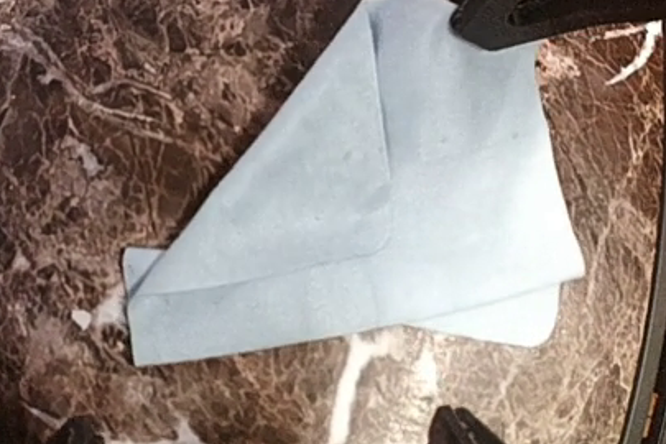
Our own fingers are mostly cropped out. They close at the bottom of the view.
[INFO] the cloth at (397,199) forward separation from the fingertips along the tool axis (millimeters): 81
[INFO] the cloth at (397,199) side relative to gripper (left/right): right
